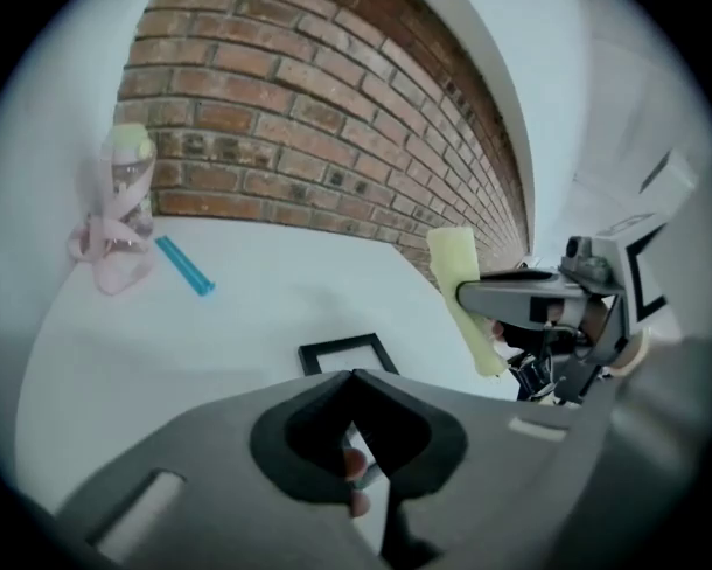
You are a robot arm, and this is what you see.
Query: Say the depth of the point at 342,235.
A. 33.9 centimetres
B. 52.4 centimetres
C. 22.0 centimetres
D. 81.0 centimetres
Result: B
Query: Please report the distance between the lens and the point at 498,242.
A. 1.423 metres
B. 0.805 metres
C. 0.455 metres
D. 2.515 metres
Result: A
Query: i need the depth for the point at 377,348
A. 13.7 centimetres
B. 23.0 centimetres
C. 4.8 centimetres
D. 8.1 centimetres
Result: B
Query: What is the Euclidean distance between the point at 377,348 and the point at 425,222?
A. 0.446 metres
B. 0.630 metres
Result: B
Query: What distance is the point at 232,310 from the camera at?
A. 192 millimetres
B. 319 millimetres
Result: A
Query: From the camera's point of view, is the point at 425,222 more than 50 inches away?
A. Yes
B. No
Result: B
